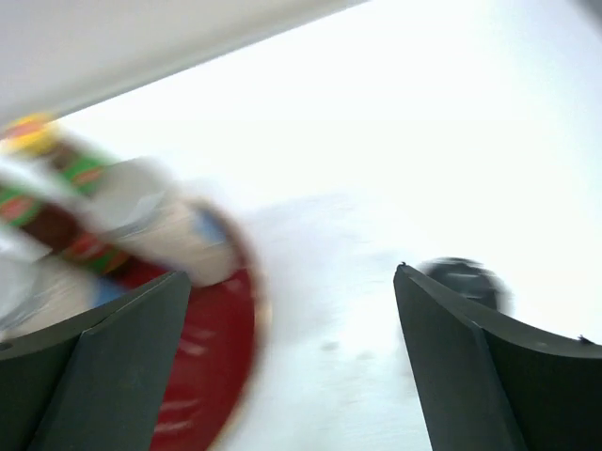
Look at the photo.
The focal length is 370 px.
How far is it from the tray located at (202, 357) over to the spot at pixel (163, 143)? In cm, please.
28.6 cm
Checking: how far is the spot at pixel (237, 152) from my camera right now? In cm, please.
45.2 cm
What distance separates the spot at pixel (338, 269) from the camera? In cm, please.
36.4 cm
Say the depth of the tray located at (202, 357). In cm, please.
35.5 cm
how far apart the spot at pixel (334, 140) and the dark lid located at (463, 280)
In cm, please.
25.6 cm
